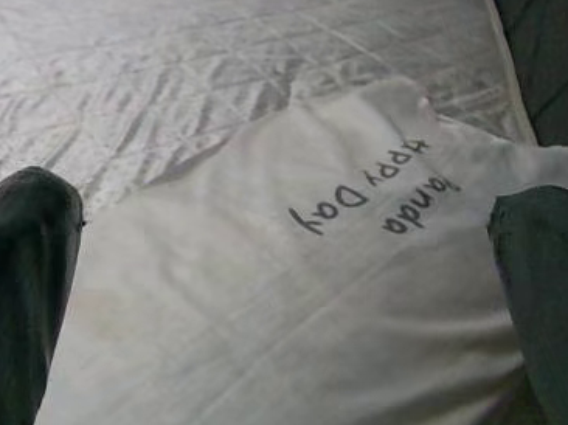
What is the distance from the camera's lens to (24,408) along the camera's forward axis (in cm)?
7.8

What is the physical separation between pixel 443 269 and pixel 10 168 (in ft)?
1.670

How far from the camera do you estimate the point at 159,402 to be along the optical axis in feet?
1.076

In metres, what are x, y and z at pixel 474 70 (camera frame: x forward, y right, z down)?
(0.980, 0.289, -0.218)

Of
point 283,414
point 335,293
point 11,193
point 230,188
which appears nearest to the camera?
point 11,193

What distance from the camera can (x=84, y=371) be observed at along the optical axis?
13.42 inches

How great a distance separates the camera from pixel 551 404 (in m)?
0.092

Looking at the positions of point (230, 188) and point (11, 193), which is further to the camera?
point (230, 188)

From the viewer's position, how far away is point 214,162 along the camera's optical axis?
53.0cm

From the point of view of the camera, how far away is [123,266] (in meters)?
0.404

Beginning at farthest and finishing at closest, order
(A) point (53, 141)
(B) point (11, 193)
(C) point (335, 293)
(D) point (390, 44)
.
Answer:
1. (D) point (390, 44)
2. (A) point (53, 141)
3. (C) point (335, 293)
4. (B) point (11, 193)

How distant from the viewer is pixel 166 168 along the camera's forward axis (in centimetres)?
73.5

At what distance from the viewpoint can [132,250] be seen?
0.416m

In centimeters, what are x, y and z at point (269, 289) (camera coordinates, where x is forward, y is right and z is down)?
(38.5, -1.0, 4.6)

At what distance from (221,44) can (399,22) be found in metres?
0.323

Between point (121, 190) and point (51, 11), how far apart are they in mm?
506

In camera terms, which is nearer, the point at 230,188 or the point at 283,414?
the point at 283,414

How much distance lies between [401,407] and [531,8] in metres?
0.770

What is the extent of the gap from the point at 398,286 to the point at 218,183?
158mm

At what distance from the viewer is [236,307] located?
1.226ft

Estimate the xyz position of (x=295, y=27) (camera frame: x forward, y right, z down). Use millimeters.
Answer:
(1054, 19, -312)

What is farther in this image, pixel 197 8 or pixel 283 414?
pixel 197 8

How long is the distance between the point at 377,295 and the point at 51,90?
0.618 m
